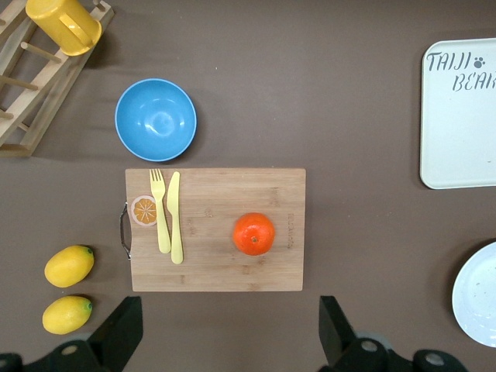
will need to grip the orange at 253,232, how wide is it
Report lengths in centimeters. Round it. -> approximately 7 cm
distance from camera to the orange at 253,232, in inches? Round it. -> approximately 20 in
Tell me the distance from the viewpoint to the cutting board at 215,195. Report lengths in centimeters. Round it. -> approximately 55 cm
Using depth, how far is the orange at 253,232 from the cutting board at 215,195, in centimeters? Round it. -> approximately 10 cm
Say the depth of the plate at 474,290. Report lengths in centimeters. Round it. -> approximately 60 cm
